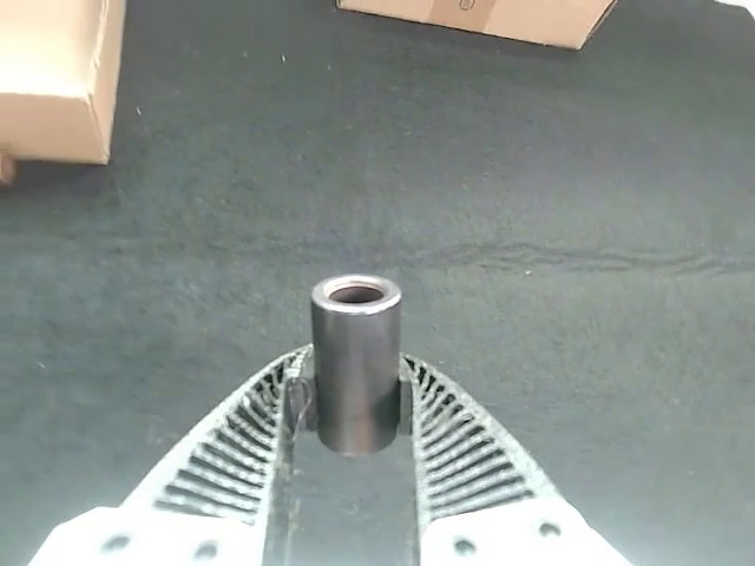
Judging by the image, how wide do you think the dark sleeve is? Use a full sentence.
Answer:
Side to side, the width of the dark sleeve is about 19mm.
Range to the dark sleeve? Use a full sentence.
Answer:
Judging by eye, the dark sleeve is 109mm from the camera.
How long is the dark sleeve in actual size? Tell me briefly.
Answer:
At full length, the dark sleeve measures close to 41mm.
